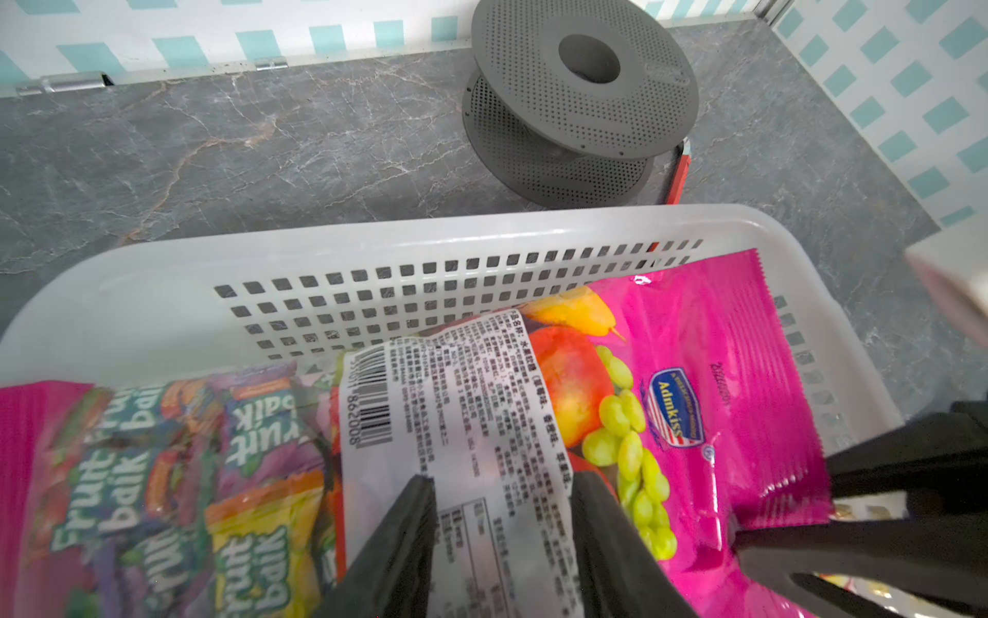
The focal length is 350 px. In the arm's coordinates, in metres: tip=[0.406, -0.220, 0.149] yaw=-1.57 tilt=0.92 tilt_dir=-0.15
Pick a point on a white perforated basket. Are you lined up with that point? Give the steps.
White perforated basket: pixel (166, 310)
Spot straight below the gripper: (495, 493)
Error right in the image ≈ -0.123 m
Error up in the image ≈ 0.058 m
Image right, in the arm's axes = (cos(yaw), sin(yaw)) = (cos(-1.57), sin(-1.57)) = (0.001, -1.000)
Image up, in the arm's axes = (-sin(yaw), cos(yaw)) = (1.000, 0.001)
Move = error right × image right + error up × image up = -0.123 × (0.001, -1.000) + 0.058 × (1.000, 0.001) = (0.058, 0.123) m
Goal = tip + move = (0.406, -0.220) + (0.058, 0.123) = (0.464, -0.097) m
Length of the move = √(0.058² + 0.123²) = 0.136 m
Lined up (within 0.02 m)? 0.136 ≥ 0.02, so no
